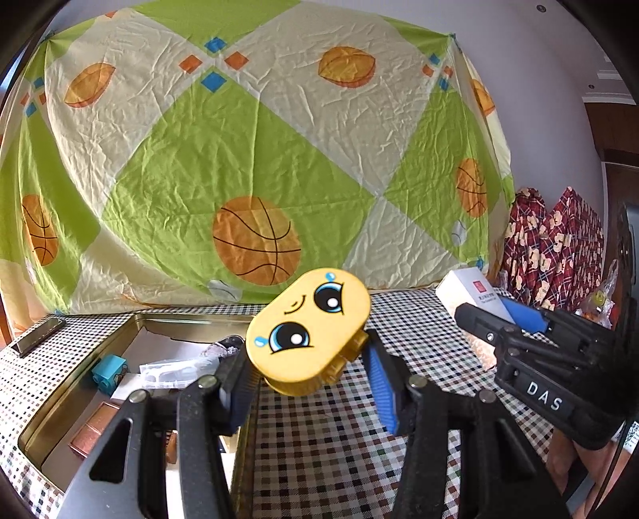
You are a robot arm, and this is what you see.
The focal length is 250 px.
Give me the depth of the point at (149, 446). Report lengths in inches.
1.8 inches.
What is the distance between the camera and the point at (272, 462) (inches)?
6.0 inches.
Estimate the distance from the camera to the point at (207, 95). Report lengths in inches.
12.6 inches.
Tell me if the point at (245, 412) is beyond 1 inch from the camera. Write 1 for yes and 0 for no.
1
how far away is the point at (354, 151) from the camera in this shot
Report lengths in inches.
16.6 inches.
